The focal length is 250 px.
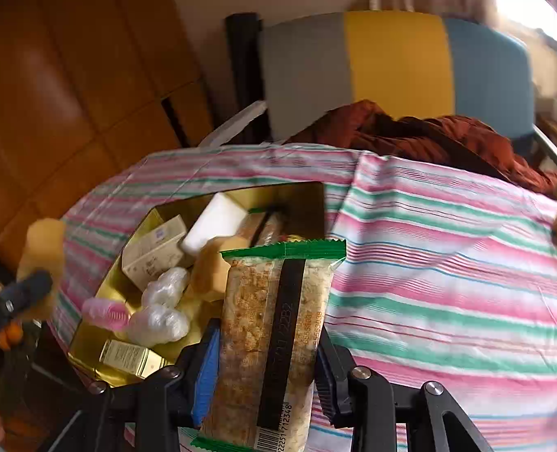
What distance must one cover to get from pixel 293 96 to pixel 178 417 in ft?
3.511

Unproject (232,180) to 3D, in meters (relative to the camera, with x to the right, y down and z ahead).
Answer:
(-0.086, -0.089, 0.470)

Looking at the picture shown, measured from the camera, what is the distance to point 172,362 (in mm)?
218

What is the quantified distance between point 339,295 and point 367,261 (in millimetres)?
52

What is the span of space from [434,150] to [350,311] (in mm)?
430

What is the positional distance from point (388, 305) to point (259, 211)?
20.6cm

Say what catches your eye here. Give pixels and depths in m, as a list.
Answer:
- gold box (298, 201): 0.328 m
- table (448, 282): 0.220 m
- wrapped snack bar (265, 352): 0.096 m

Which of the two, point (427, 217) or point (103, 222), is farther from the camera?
point (103, 222)

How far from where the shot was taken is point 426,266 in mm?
240

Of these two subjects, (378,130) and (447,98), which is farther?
(447,98)

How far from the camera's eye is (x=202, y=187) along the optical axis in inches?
19.09

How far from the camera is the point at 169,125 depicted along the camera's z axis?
44.55 inches

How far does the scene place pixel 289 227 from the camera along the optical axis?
12.95 inches

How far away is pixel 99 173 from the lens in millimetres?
819

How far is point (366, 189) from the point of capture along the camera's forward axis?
37.1 centimetres

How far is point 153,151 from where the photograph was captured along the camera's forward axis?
107.2 centimetres

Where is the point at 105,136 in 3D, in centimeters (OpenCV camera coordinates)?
(-70.4, -40.0, 81.6)

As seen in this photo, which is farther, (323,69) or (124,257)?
(323,69)
